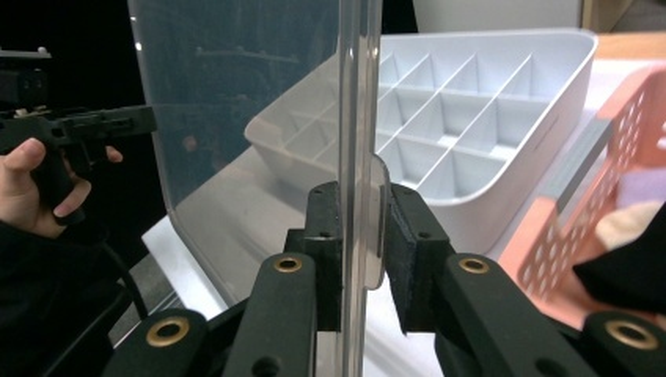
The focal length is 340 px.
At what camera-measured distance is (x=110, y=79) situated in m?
1.008

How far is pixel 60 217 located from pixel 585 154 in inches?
17.27

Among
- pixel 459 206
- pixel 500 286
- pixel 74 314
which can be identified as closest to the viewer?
pixel 500 286

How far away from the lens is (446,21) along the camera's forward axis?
1.542 metres

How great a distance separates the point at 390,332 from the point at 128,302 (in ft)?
1.093

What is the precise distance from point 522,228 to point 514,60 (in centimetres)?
25.2

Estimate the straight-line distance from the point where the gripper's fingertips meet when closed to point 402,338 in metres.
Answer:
0.175

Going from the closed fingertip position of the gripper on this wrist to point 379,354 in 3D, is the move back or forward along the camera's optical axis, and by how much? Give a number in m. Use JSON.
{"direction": "forward", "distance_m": 0.134}

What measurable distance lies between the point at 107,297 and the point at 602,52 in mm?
678

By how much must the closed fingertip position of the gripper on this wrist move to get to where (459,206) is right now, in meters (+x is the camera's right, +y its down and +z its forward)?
(0.073, 0.005, 0.107)

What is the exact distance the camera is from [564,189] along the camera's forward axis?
192mm

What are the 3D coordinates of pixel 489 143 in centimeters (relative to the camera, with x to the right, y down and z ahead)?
(15.4, -4.4, 33.4)

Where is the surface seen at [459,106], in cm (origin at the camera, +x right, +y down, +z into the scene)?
(13.3, -8.6, 35.6)

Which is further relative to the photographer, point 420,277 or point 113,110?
point 113,110

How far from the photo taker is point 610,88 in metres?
0.348

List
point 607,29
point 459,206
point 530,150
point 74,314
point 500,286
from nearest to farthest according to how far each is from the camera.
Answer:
point 500,286 → point 459,206 → point 530,150 → point 74,314 → point 607,29

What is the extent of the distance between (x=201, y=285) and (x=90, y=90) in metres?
0.918

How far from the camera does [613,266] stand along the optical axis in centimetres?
20.0

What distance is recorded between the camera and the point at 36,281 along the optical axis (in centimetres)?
33.4

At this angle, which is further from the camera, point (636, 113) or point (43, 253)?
point (43, 253)

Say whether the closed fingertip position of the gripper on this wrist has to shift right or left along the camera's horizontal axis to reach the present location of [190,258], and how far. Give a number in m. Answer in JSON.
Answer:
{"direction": "left", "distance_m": 0.177}

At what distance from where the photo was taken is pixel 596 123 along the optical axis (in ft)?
0.710

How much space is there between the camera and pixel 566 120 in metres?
0.288

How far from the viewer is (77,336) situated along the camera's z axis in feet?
1.213

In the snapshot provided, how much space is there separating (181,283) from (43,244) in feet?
0.437

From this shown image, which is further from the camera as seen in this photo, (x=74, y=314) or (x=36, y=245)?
(x=74, y=314)

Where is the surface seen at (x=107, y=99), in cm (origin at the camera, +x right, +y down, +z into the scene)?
(-67.2, -26.5, 101.5)
